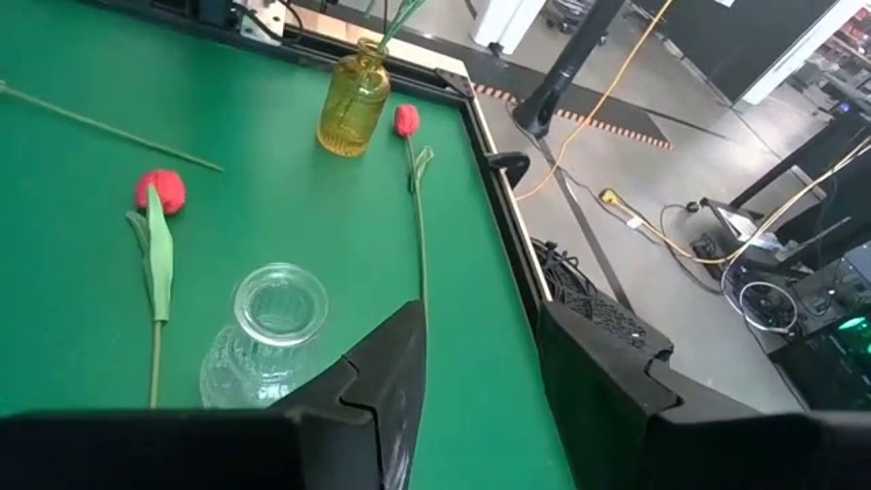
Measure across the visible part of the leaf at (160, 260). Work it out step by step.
Real span ≈ 9.8 cm
Opposite edges: (158, 196), (162, 320)
Apparent span = √((162 − 158)² + (320 − 196)²) = 124 px
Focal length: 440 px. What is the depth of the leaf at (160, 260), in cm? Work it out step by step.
Depth = focal length × real span ÷ apparent span = 440 × 9.8 ÷ 124 = 34.8 cm
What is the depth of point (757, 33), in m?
4.56
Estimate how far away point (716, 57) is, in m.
4.89
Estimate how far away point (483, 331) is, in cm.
44.5
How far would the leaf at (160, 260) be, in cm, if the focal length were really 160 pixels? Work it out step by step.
Depth = focal length × real span ÷ apparent span = 160 × 9.8 ÷ 124 = 12.6 cm
